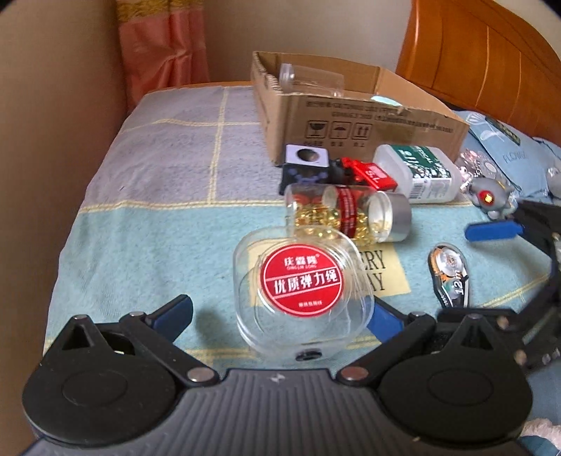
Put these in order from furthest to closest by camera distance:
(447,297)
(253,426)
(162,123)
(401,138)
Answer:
(162,123), (401,138), (447,297), (253,426)

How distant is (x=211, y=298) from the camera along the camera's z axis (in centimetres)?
16.3

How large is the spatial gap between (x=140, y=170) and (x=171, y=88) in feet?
0.854

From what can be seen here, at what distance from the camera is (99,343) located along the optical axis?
63mm

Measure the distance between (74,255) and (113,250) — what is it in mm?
41

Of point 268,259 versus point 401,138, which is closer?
point 268,259

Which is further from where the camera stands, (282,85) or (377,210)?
(282,85)

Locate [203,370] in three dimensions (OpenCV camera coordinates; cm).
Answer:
(-1.9, 3.5, 6.0)

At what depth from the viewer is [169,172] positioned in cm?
23.7

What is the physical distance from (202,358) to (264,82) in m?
0.266

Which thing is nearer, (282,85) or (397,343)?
(397,343)

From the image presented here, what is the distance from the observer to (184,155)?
0.840 ft

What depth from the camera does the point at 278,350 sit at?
0.112 meters

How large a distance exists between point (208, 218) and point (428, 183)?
0.203m

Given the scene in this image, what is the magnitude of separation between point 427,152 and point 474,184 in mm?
80

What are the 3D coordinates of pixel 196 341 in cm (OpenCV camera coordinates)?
(-4.9, 6.4, 14.4)

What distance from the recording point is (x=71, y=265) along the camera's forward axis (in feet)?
0.525

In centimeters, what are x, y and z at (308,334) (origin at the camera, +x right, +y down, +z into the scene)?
(1.4, 4.5, 11.3)

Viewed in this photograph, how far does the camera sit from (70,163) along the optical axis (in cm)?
40.9

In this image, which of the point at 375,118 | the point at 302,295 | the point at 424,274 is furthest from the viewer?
the point at 375,118

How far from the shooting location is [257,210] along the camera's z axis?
0.218m

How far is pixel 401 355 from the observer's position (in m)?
0.065

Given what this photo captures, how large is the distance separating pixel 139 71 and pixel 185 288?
687mm
